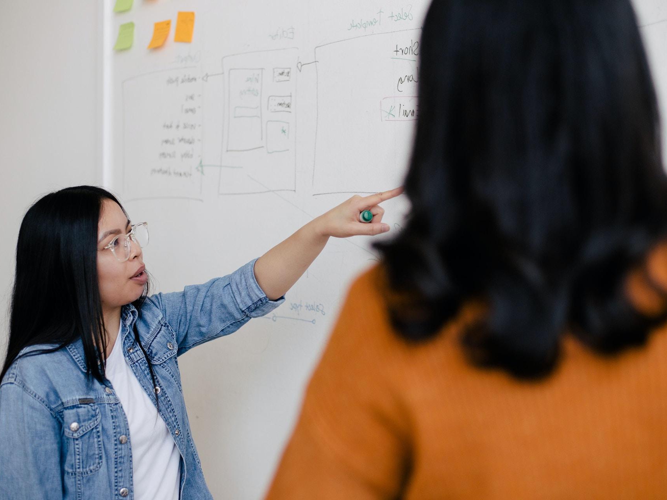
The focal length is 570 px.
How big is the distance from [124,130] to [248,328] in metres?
0.79

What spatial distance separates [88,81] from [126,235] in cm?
99

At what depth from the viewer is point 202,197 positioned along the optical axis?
1621 millimetres

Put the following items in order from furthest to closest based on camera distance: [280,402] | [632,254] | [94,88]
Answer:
[94,88] → [280,402] → [632,254]

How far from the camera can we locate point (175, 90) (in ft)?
5.52

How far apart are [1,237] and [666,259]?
2.39 meters

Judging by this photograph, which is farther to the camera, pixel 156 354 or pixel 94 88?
pixel 94 88

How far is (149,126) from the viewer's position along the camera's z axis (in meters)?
1.75

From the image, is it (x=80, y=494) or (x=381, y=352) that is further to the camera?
(x=80, y=494)

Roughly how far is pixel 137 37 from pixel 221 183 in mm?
598

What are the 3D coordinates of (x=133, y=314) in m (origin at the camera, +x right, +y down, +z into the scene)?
(-0.43, 0.14, 1.22)

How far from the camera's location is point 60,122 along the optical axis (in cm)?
200

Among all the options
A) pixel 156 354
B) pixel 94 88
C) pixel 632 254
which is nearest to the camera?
pixel 632 254

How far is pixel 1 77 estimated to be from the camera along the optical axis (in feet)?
7.32

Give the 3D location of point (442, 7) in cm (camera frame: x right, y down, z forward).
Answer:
(9, -20, 47)

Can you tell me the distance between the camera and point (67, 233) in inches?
43.7

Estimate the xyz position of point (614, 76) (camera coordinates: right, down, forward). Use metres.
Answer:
(0.21, -0.13, 0.44)

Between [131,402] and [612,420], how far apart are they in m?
0.96

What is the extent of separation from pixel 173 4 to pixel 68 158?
0.68 metres

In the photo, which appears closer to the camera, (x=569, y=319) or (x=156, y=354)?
(x=569, y=319)

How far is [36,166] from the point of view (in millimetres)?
2102

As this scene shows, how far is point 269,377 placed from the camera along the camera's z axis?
1.49 meters

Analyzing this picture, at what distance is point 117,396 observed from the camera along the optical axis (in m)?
1.12
